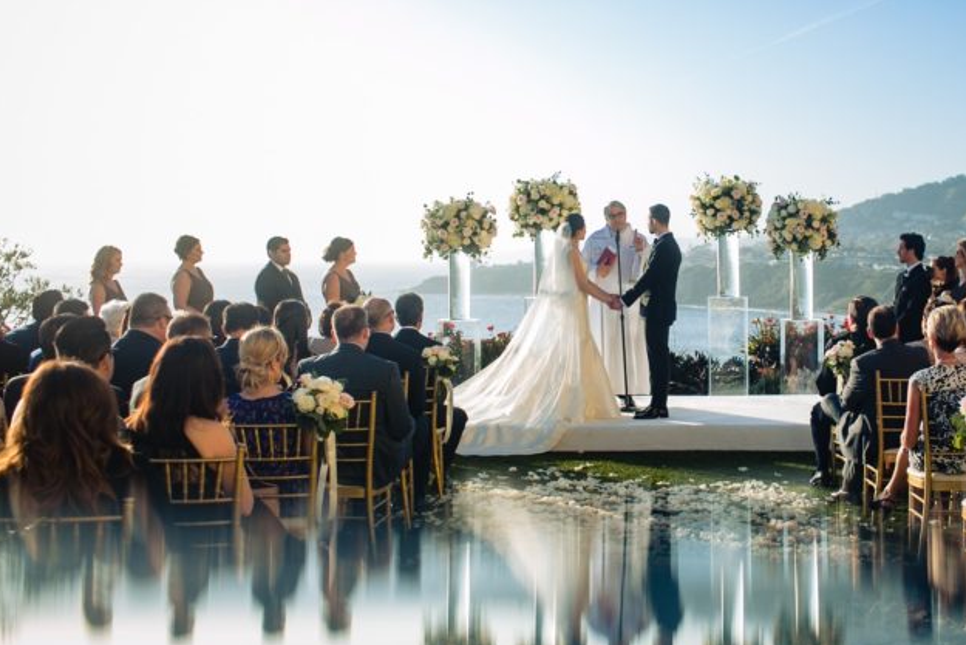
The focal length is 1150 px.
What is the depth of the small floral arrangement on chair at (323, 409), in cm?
501.2
